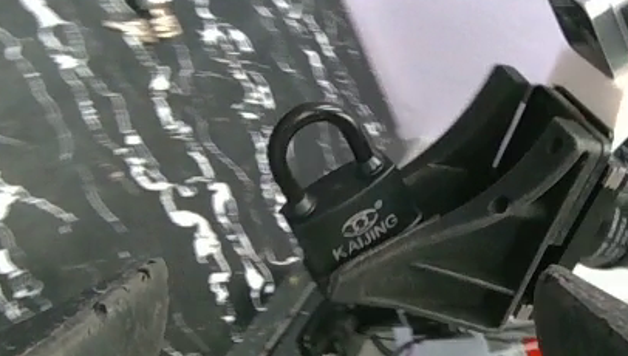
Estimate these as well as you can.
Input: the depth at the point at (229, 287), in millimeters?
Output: 536 mm
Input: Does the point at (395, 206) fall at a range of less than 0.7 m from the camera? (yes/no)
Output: yes
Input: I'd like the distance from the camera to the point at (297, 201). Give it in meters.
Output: 0.286 m
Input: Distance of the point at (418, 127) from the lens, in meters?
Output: 0.860 m
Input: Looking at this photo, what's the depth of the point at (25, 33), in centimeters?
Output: 43.1 cm
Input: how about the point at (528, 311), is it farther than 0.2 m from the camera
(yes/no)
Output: yes
